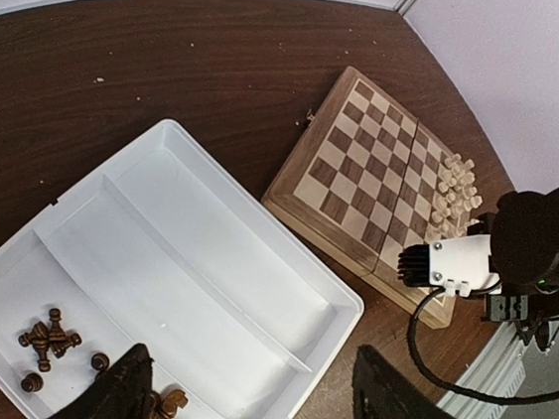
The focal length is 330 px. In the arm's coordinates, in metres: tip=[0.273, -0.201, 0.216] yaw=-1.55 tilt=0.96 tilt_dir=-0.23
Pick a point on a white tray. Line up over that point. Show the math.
White tray: at (156, 254)
Where the gripper would land: (176, 355)
Offset right in the image ~ -0.025 m
Offset up in the image ~ 0.090 m
Image right, in the arm's axes = (cos(yaw), sin(yaw)) = (cos(-1.55), sin(-1.55)) = (0.021, -1.000)
Image up, in the arm's axes = (-sin(yaw), cos(yaw)) = (1.000, 0.021)
Move = offset right * image right + offset up * image up = -0.025 * (0.021, -1.000) + 0.090 * (1.000, 0.021) = (0.089, 0.027) m
Goal = tip + move = (0.273, -0.201) + (0.089, 0.027) = (0.362, -0.174) m
Length of the move = sqrt(0.089**2 + 0.027**2) = 0.093 m
Lined up to begin with (within 0.02 m)? 0.093 >= 0.02, so no
